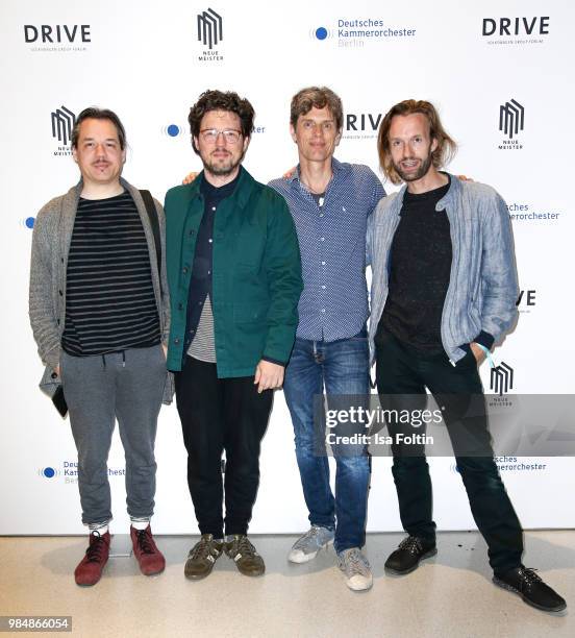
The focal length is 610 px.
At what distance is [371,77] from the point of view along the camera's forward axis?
2.78m

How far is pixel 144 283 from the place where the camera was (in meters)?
2.38

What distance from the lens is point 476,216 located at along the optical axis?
2307 millimetres

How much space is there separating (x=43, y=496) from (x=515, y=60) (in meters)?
3.07

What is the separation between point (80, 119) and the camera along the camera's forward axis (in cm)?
240

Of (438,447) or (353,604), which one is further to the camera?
(438,447)

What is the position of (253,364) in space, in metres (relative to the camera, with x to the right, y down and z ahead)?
(-0.13, 0.18, 2.35)

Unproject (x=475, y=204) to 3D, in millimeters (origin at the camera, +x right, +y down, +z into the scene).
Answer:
(719, -436, 2314)

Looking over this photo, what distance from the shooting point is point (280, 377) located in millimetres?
2340

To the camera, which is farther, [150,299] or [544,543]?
[544,543]

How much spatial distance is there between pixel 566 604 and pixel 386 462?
3.21 feet

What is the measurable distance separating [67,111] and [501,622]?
2815mm

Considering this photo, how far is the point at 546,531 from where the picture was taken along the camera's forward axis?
118 inches

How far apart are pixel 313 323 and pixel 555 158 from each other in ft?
4.71

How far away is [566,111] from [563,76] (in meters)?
0.15

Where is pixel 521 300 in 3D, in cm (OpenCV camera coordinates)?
(112, -9, 291)

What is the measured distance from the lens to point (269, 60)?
2.77 meters

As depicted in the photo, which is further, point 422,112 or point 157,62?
point 157,62

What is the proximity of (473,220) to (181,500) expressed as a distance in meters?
1.91

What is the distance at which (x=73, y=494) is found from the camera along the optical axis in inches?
119

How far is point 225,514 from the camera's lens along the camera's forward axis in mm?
2594
